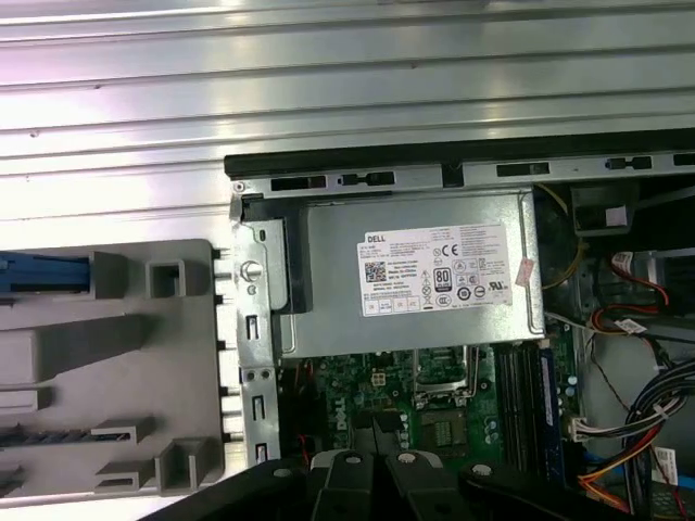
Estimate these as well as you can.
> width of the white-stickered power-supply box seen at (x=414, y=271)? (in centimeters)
10.8 cm
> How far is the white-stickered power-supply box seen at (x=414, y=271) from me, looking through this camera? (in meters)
0.220 m
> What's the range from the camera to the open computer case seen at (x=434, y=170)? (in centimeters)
21.3 cm
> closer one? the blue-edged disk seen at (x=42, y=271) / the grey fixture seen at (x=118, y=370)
The blue-edged disk
